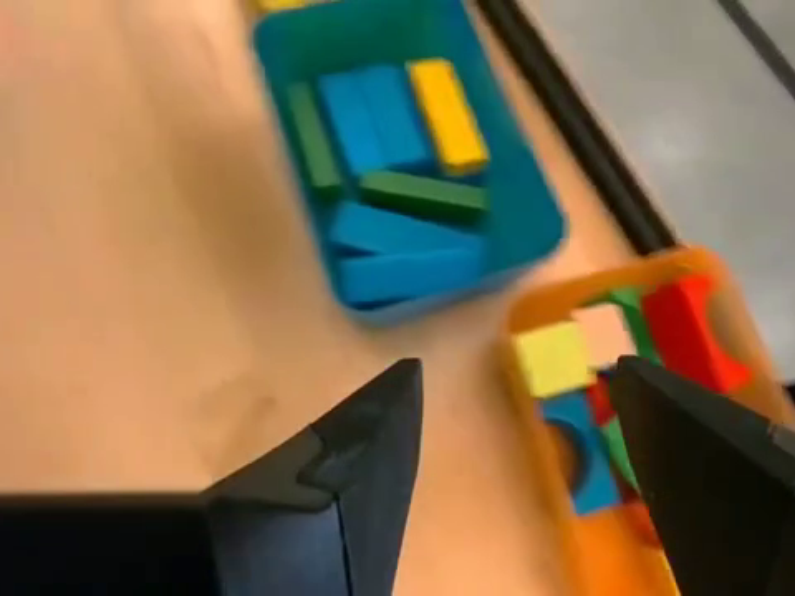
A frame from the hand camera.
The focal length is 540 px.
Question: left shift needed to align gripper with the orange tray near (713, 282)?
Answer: no

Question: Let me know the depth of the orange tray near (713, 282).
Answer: The orange tray near (713, 282) sits about 286 mm away.

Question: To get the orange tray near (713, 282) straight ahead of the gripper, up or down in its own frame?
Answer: In the tool frame, pointing straight at the orange tray near (713, 282) requires the gripper to move down.

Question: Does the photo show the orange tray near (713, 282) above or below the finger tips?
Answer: The orange tray near (713, 282) appears above the finger tips in the photo.

